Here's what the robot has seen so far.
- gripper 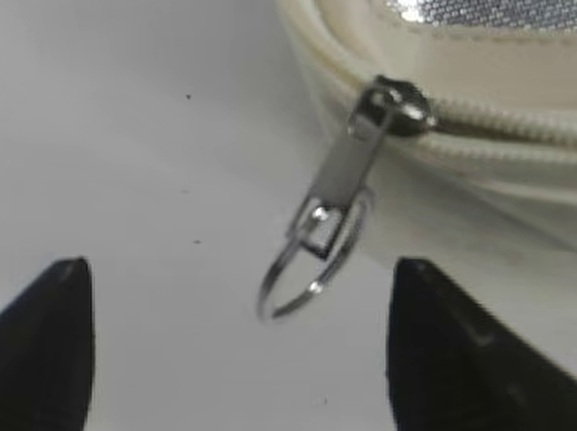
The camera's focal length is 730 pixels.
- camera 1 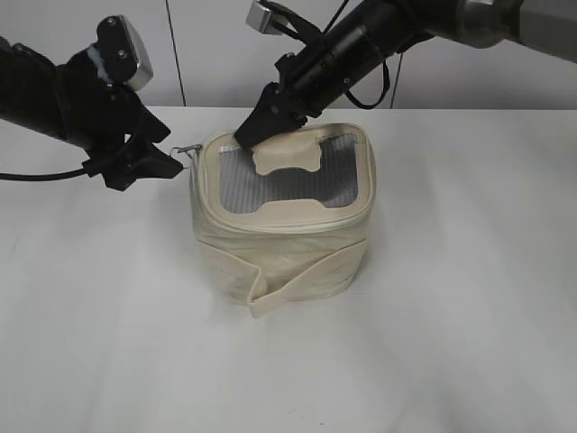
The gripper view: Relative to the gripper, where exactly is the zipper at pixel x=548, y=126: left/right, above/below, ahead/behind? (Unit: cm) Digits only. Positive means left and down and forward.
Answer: -4.3, -3.7, -0.5
